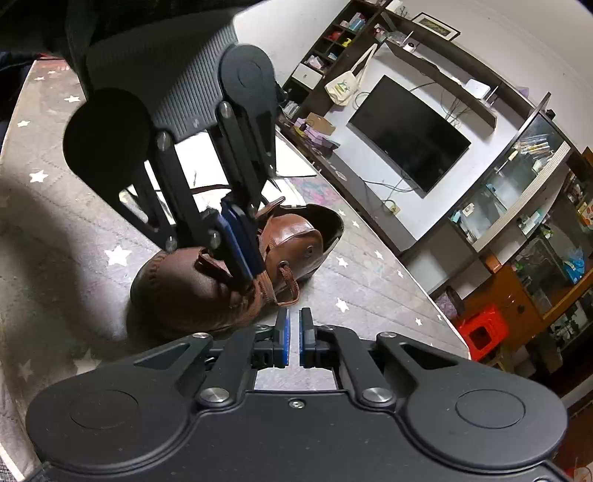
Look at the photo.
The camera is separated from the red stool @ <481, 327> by 1.670 m.
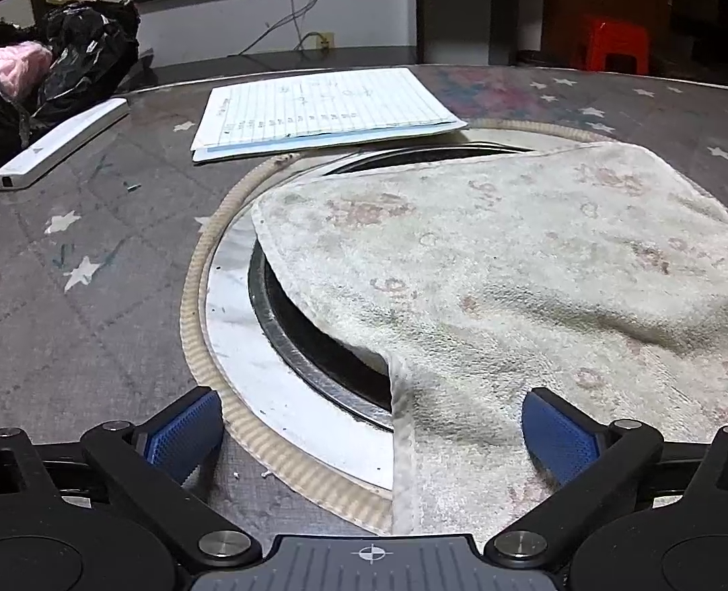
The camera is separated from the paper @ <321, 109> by 0.361 m.
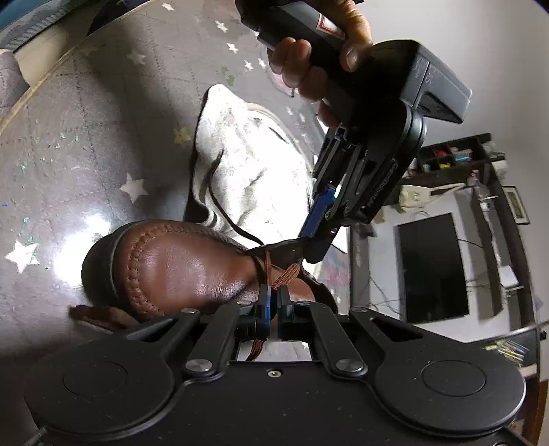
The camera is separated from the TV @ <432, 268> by 2.034 m.
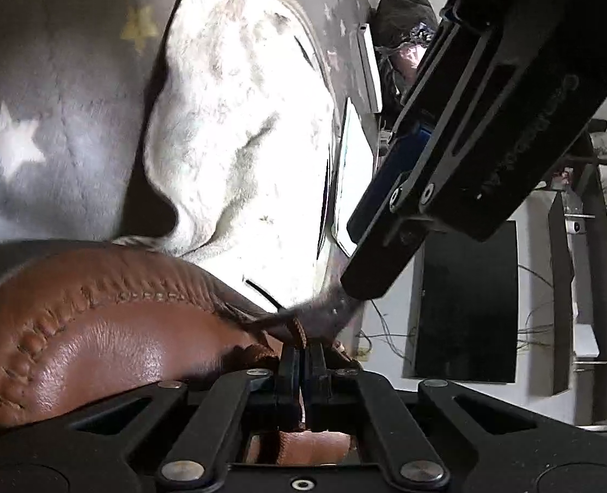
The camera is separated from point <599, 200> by 2.032 m.
